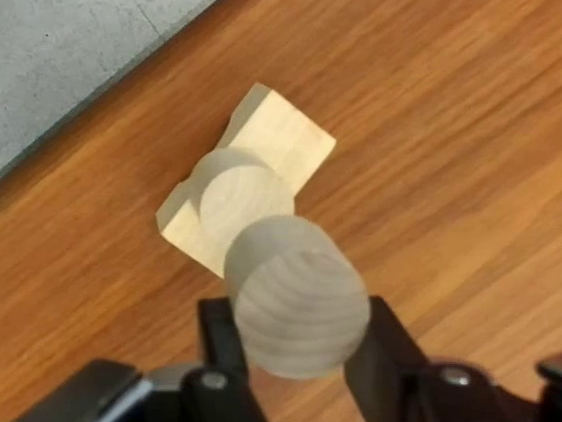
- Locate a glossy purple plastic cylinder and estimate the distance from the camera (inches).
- I don't see any glossy purple plastic cylinder in this image.
- How far does the point at [370, 95] lie from the point of view of this shot? Tell me briefly.
- Its depth is about 10.8 in.
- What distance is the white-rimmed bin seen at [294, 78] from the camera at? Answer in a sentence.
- This image doesn't seem to have a white-rimmed bin in it.
- Find any standing cylinder. Give the pixel, then the depth in inches.
- [246, 197], 8.6 in
- Please determine how far apart the rectangular block seen at [289, 138] and the point at [98, 186] are. Tell me briefly.
- 2.9 in or so.
